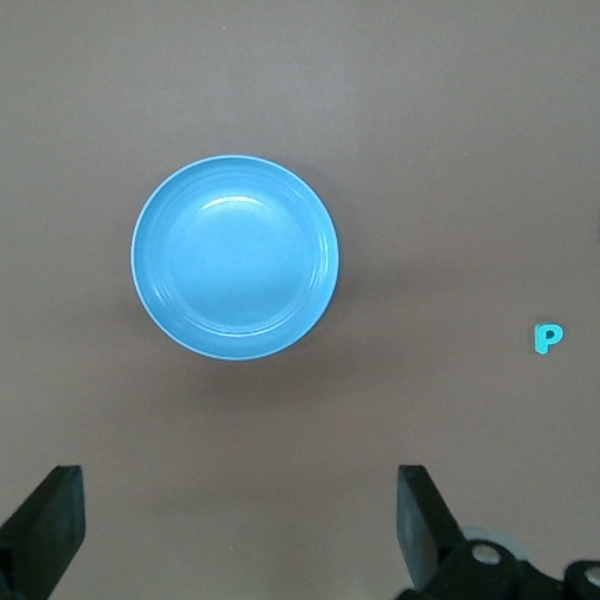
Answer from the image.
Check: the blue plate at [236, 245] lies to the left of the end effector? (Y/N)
Y
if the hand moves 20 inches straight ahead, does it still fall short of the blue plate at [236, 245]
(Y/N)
N
